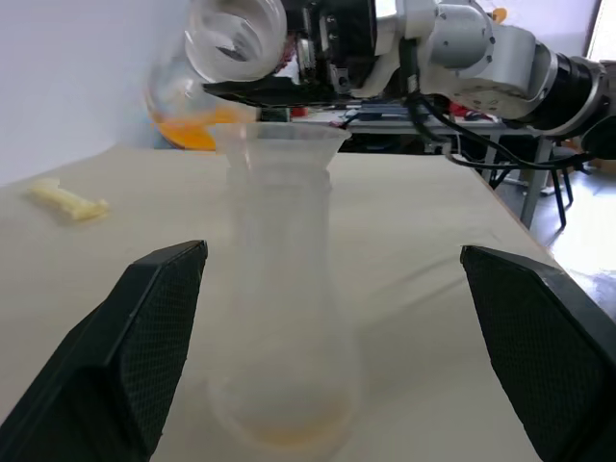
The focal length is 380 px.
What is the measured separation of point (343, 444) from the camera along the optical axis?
0.183 meters

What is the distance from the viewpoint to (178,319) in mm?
79

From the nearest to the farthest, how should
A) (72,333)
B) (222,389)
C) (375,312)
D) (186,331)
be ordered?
1. (72,333)
2. (186,331)
3. (222,389)
4. (375,312)

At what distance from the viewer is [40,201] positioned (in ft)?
1.729

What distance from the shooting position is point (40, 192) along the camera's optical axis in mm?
547

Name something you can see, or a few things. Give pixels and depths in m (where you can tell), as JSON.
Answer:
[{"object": "clear bottle", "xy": [283, 318]}, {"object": "pale yellow tube", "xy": [68, 201], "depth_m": 0.501}, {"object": "small clear funnel", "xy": [279, 141]}, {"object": "orange liquid", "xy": [193, 127]}]

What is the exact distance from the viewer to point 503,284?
0.081 m

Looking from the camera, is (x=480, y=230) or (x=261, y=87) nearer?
(x=261, y=87)

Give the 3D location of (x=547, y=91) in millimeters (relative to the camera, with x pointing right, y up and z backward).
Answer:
(182, 108, -285)

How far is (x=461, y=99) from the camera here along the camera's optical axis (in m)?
0.297

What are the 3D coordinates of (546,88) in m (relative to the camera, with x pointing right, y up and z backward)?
(0.180, 0.110, -0.282)

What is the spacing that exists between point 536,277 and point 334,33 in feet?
0.691

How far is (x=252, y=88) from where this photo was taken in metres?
0.252

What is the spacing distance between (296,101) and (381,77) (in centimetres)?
6.2

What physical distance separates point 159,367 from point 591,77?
0.363 m

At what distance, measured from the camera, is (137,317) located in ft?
0.204

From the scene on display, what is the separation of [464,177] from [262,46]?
507 millimetres

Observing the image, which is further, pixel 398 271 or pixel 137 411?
pixel 398 271
